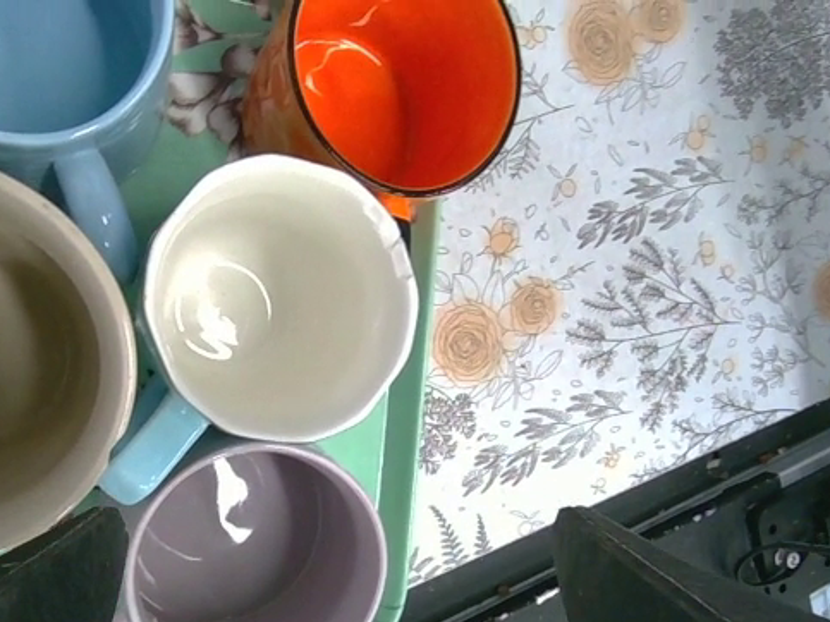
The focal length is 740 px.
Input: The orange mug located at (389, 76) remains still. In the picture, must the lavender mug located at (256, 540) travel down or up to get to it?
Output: up
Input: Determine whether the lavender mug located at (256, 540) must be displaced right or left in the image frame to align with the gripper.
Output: right
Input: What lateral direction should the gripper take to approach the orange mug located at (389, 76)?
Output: right
